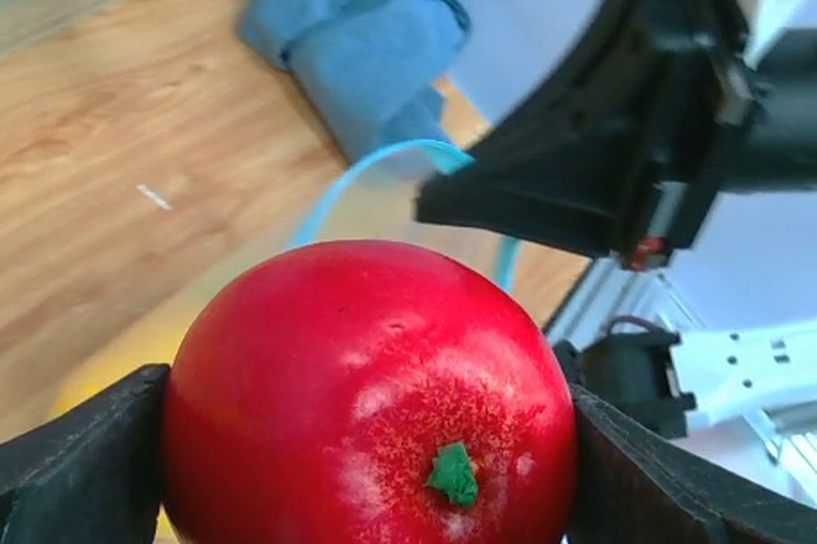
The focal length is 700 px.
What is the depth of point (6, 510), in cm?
8.0
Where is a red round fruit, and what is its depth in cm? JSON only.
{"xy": [359, 374], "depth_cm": 10.7}
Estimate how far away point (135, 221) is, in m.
0.484
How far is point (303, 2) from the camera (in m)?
0.578
